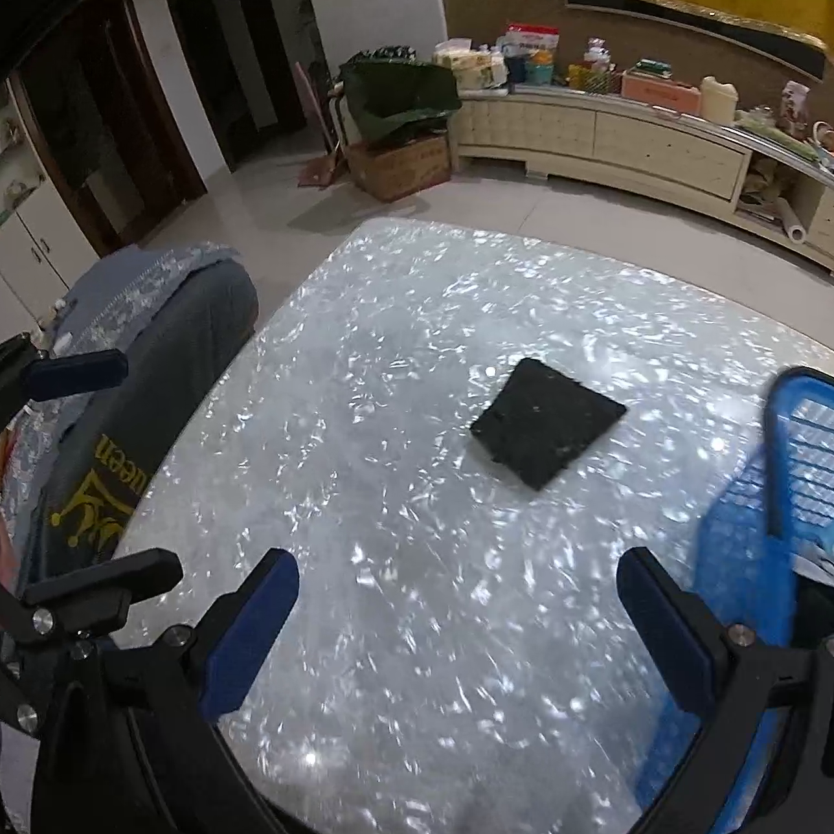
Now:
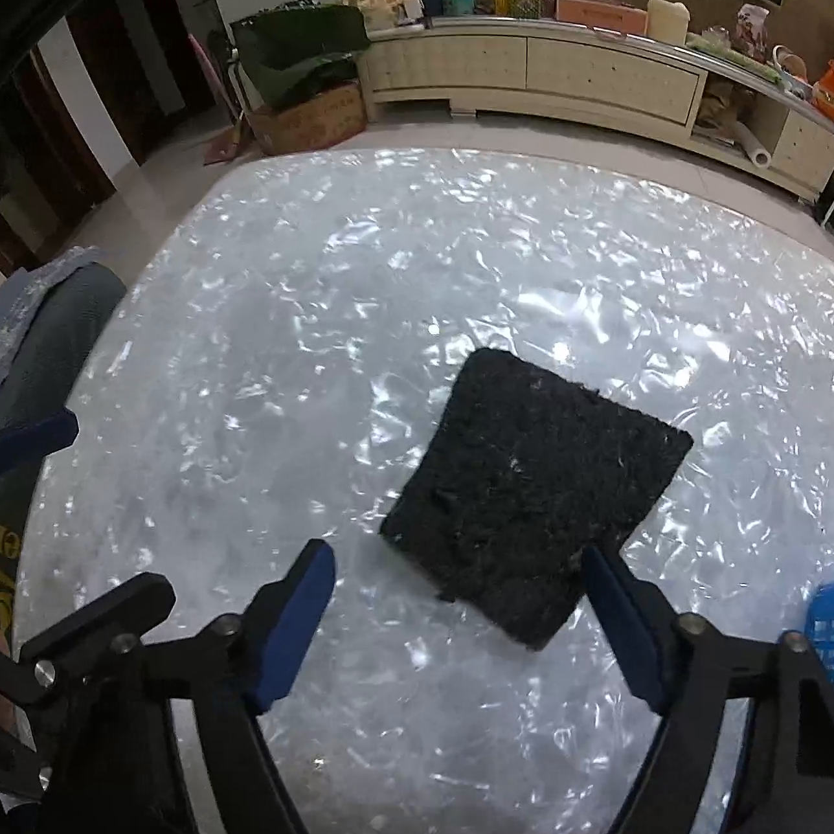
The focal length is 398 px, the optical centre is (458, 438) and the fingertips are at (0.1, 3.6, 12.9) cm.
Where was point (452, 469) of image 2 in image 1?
[506, 405]
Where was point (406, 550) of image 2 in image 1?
[480, 438]
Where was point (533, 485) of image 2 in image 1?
[543, 417]
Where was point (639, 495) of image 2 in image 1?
[594, 429]
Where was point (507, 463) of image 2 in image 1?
[533, 407]
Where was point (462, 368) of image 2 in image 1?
[516, 366]
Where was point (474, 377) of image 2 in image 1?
[521, 369]
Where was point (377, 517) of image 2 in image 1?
[467, 427]
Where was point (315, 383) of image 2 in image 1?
[437, 364]
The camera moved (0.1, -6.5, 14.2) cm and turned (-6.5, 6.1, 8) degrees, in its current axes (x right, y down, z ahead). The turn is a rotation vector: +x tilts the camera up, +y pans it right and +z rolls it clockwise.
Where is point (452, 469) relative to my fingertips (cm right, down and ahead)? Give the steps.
Same point in image 1: (506, 405)
Lens distortion: small
Without the rotation = (506, 405) rotated by (6.5, -6.1, -8) degrees = (456, 356)
Disparity in y = 356 - 469 = -113 px
Pixels from centre = 356 - 438 = -82 px
Depth = (focal length * move down - pixels from centre * move ahead) / disparity = (398 * (-6.5) - (-82) * 14.2) / (-113) = (-2587 - (-1164.4)) / (-113) = -1422.6 / (-113) = 12.6 cm
Right of the camera = (x - centre x) * depth / focal length = (452 - 458) * 12.6 / 398 = -0.2 cm
Down from the camera = (y - centre y) * depth / focal length = (469 - 438) * 12.6 / 398 = 1.0 cm
From the fingertips = (right, down, depth) - fingertips = (-0.2, 1.0, 12.6) - (0.1, 3.6, 12.9) = (-0.3, -2.6, -0.3) cm
If I closed now, would that point be between the fingertips? no
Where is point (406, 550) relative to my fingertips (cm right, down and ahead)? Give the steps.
Same point in image 1: (480, 438)
Lens distortion: small
Without the rotation = (480, 438) rotated by (6.5, -6.1, -8) degrees = (434, 393)
Disparity in y = 393 - 550 = -157 px
Pixels from centre = 393 - 438 = -45 px
Depth = (focal length * move down - pixels from centre * move ahead) / disparity = (398 * (-6.5) - (-45) * 14.2) / (-157) = (-2587 - (-639)) / (-157) = -1948 / (-157) = 12.4 cm
Right of the camera = (x - centre x) * depth / focal length = (406 - 458) * 12.4 / 398 = -1.6 cm
Down from the camera = (y - centre y) * depth / focal length = (550 - 438) * 12.4 / 398 = 3.5 cm
From the fingertips = (right, down, depth) - fingertips = (-1.6, 3.5, 12.4) - (0.1, 3.6, 12.9) = (-1.7, -0.1, -0.5) cm
If I closed now, would that point be between the fingertips? yes
